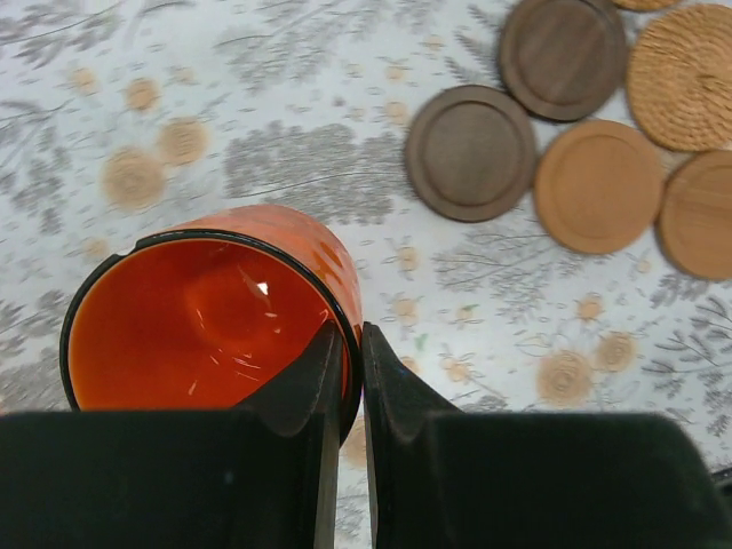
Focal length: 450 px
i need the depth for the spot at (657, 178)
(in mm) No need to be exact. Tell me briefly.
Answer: The spot at (657, 178) sits 304 mm from the camera.
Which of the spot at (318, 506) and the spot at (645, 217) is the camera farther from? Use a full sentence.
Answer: Given the spot at (318, 506) and the spot at (645, 217), the farther one from the lens is the spot at (645, 217).
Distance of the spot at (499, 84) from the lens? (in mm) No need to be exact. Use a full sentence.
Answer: The spot at (499, 84) has a depth from the camera of 299 mm.
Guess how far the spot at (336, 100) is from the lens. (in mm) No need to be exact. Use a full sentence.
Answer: In camera coordinates, the spot at (336, 100) has a depth of 294 mm.
